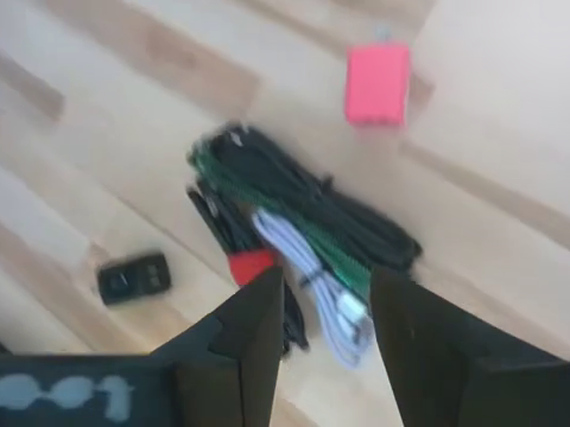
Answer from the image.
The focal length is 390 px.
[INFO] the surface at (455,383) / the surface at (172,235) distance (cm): 25.7
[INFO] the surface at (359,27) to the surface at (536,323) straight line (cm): 20.3
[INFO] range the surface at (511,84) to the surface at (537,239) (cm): 8.7
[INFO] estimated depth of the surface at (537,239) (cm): 20.8
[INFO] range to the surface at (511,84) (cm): 21.1
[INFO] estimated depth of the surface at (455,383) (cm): 6.0
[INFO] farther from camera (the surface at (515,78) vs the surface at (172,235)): surface at (172,235)
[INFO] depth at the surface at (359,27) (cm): 24.0
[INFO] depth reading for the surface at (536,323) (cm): 20.9
